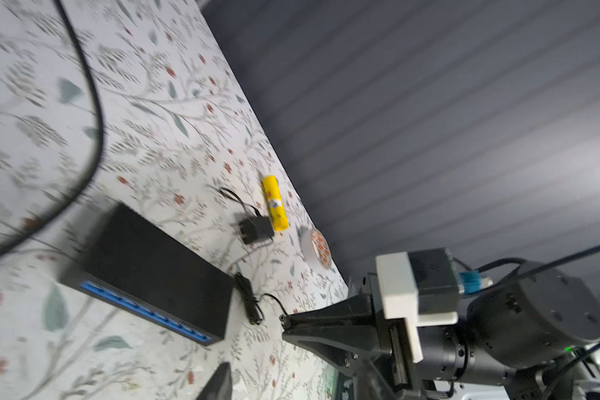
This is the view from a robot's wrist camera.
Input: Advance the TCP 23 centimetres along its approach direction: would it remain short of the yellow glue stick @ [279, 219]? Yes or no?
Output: Yes
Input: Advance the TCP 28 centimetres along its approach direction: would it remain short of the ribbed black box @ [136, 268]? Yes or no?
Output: No
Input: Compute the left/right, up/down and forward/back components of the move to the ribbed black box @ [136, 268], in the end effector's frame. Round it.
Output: Move 12 centimetres to the left, 4 centimetres down and 12 centimetres forward.
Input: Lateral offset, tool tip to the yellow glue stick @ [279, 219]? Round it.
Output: 2 centimetres to the left or so.
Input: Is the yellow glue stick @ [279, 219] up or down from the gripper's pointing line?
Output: Move the gripper down.
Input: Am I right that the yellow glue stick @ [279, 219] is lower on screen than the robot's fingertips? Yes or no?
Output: No.
